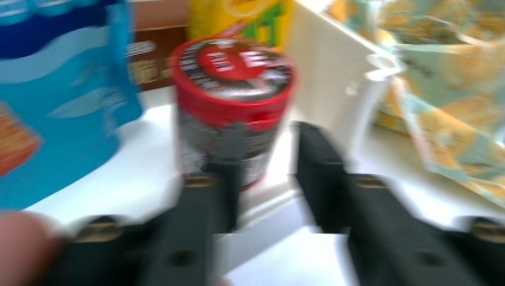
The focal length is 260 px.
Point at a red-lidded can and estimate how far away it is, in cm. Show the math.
Pixel: (234, 78)
Edges: (176, 96), (279, 121)
Size in pixels = √((279 − 176)² + (121 − 96)²) = 106 px
Real size ≈ 4.5 cm
Distance from the camera = focal length × real size / size in pixels = 260 × 4.5 / 106 = 11.0 cm
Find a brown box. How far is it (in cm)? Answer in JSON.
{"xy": [162, 14], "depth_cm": 20.3}
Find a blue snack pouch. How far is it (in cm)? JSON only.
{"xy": [69, 99], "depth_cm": 12.1}
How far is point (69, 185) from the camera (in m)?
0.15
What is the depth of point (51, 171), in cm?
13.7
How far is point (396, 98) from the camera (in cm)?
18.0
